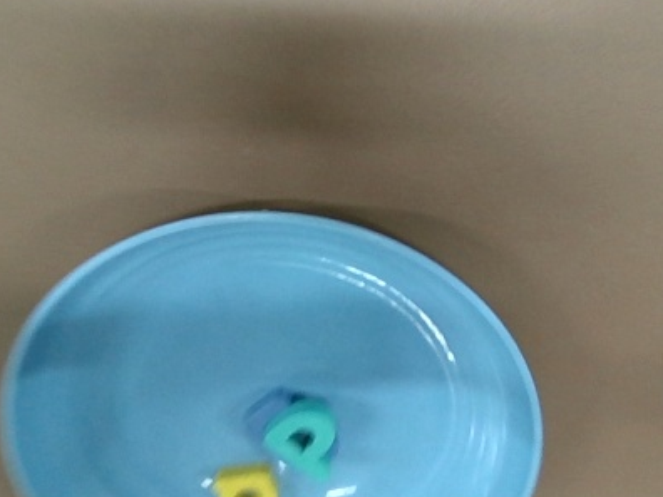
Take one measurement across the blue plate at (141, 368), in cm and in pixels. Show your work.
Actual size ≈ 19.4 cm
Opposite edges: (0, 425), (539, 425)
Size in pixels = 539 - 0 = 539 px
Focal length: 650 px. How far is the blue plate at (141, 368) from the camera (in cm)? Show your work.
Depth = focal length × actual size / size in pixels = 650 × 19.4 / 539 = 23.4 cm
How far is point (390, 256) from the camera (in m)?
0.216
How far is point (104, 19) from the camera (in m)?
0.199
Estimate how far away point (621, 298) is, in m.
0.235
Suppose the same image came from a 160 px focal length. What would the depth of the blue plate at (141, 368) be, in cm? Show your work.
Depth = focal length × actual size / size in pixels = 160 × 19.4 / 539 = 5.8 cm
